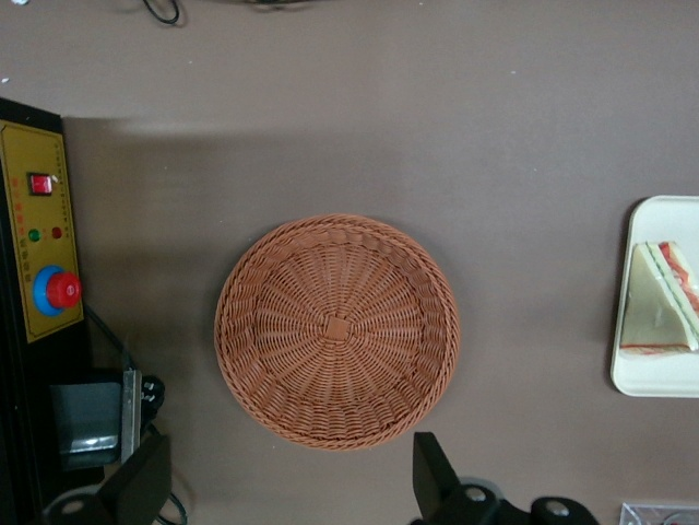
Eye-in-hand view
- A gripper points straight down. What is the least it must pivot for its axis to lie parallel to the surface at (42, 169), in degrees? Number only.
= 4
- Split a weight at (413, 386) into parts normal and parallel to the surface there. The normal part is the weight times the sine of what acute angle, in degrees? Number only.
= 37
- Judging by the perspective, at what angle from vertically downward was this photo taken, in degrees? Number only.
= 8
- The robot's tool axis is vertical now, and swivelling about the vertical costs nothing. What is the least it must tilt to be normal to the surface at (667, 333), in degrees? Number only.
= 74
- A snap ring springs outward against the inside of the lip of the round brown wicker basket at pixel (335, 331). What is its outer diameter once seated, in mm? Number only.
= 273
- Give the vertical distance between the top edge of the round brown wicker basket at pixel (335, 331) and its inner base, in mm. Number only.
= 46
